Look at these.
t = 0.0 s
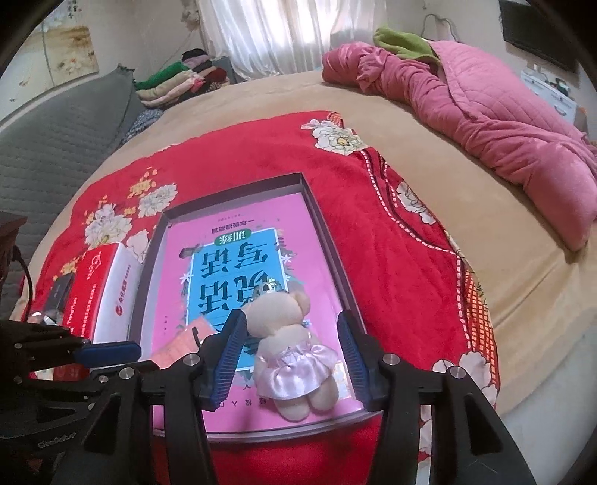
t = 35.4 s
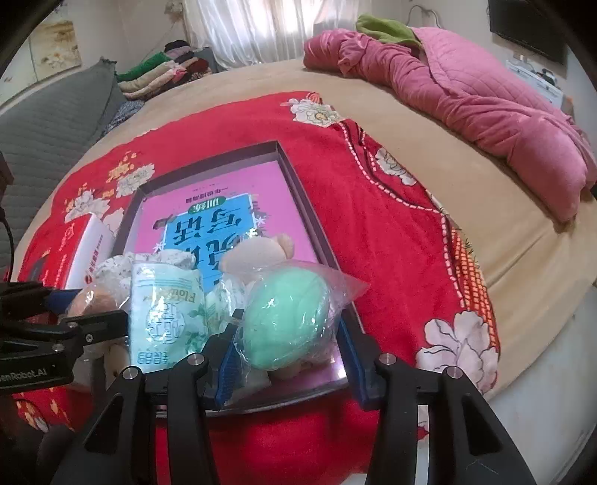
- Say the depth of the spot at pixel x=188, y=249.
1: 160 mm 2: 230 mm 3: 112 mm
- 2: 230 mm
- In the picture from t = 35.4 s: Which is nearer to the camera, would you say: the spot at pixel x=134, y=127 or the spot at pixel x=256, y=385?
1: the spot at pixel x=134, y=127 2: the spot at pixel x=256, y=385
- 2: the spot at pixel x=256, y=385
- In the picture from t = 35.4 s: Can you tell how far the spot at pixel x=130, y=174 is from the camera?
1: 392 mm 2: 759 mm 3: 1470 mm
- 1: 392 mm
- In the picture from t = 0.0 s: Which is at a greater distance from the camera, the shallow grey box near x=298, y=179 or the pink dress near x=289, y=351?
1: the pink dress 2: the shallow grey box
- 2: the shallow grey box
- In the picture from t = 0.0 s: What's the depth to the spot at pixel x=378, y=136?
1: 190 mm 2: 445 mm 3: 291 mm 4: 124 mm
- 2: 445 mm
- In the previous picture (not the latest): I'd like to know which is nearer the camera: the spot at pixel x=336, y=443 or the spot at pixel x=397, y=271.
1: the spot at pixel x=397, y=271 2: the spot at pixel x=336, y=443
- 2: the spot at pixel x=336, y=443
